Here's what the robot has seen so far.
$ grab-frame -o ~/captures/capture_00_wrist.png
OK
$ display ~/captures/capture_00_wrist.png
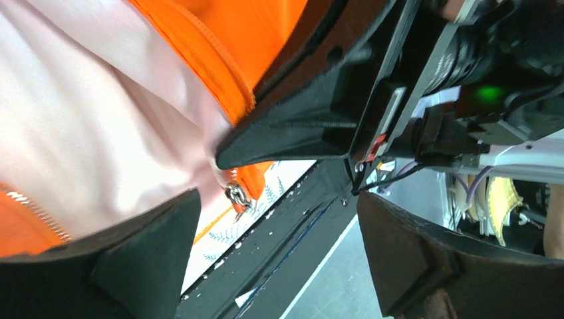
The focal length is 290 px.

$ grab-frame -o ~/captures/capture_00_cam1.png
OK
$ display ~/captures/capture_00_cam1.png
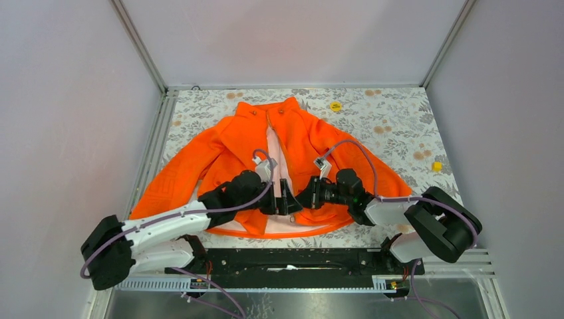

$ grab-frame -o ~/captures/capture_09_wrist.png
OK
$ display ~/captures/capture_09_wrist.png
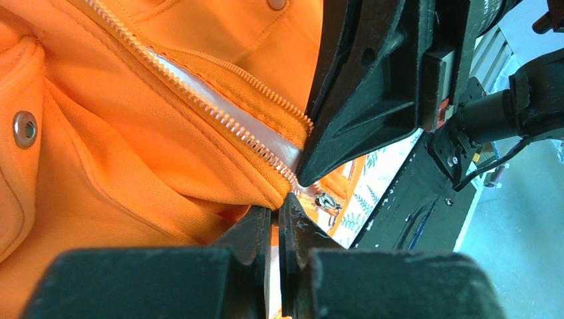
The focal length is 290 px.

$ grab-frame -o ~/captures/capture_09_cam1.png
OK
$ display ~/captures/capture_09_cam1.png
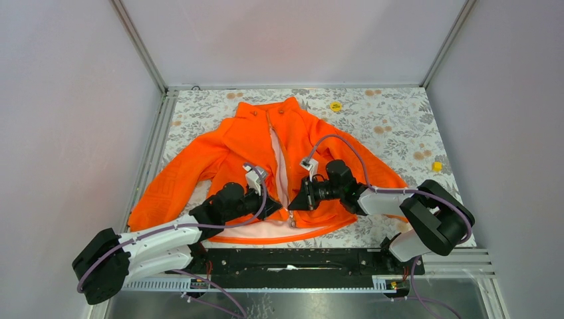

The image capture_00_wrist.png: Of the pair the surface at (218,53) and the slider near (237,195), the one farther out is the slider near (237,195).
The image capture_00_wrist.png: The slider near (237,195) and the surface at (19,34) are 14.8 centimeters apart.
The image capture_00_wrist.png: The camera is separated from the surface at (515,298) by 5.1 centimeters.
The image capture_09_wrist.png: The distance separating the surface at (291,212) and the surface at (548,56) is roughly 37.3 centimeters.
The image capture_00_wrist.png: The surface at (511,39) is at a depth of 15.5 centimeters.
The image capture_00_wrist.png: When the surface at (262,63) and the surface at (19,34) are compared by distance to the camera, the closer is the surface at (19,34).
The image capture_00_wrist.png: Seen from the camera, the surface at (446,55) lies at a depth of 15.7 centimeters.
